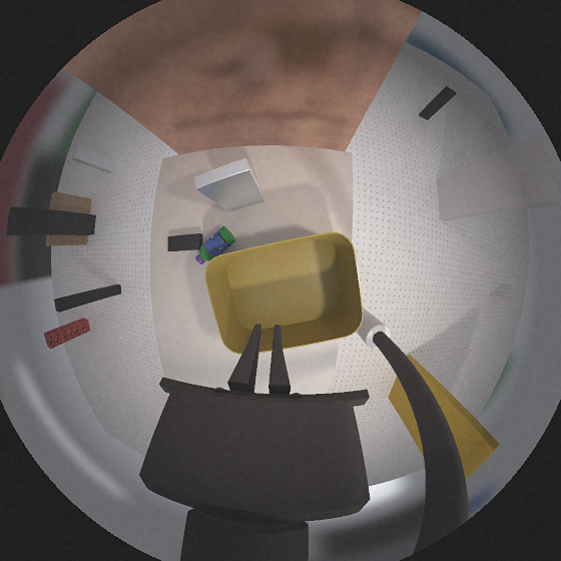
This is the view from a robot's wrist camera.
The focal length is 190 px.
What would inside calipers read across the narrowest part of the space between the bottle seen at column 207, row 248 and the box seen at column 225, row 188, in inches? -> 1.8
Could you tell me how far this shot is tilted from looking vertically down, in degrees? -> 8
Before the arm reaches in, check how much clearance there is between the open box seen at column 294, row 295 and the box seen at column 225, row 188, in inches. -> 5.1
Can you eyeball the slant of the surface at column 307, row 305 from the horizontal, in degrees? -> 0
